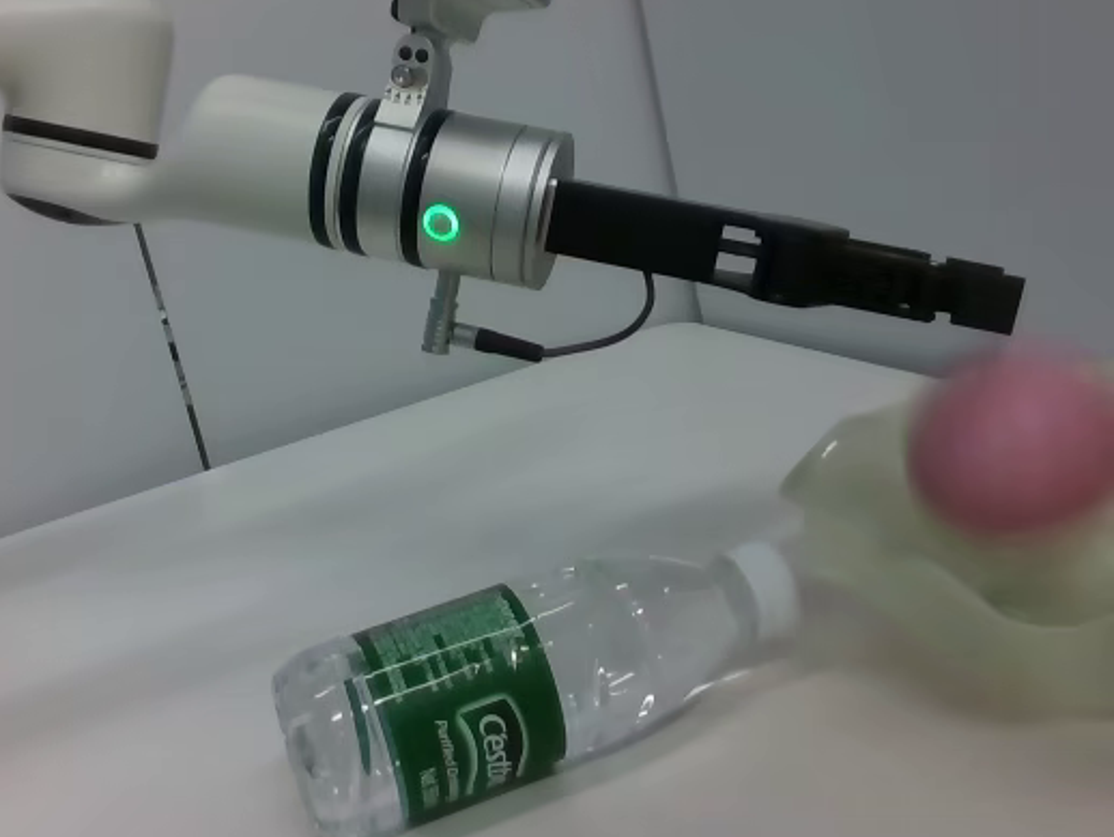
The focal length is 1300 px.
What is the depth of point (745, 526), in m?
0.578
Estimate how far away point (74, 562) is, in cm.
72.8
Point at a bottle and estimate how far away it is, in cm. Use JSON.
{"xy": [418, 715], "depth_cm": 39.5}
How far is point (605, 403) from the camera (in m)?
0.797
